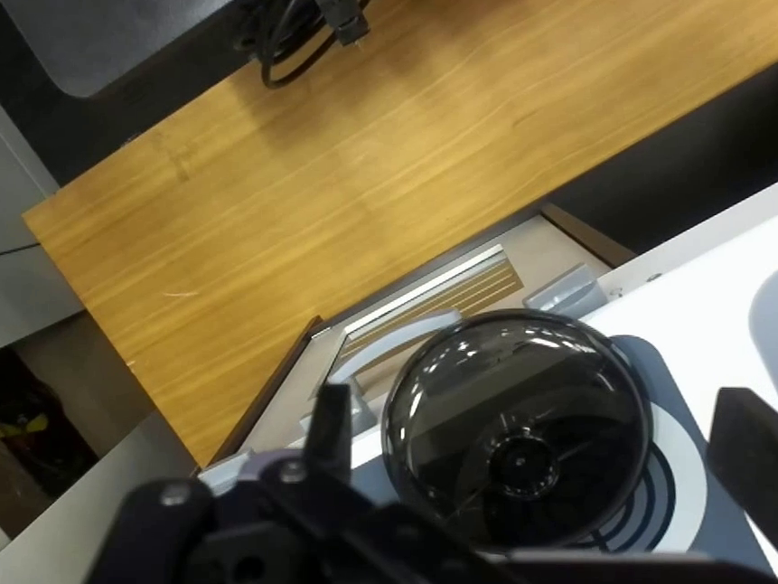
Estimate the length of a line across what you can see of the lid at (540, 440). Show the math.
Actual size: about 12.1 cm
Edges: (411, 358), (627, 496)
Size in pixels = sqrt((627 - 411)^2 + (496 - 358)^2) = 256 px
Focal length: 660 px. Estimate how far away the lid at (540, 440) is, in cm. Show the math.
Distance from the camera = focal length * actual size / size in pixels = 660 * 12.1 / 256 = 31.2 cm
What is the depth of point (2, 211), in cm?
101.3
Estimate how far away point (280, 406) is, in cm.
53.2
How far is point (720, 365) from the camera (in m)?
0.296
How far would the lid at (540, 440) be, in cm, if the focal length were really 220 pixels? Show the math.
Distance from the camera = focal length * actual size / size in pixels = 220 * 12.1 / 256 = 10.4 cm
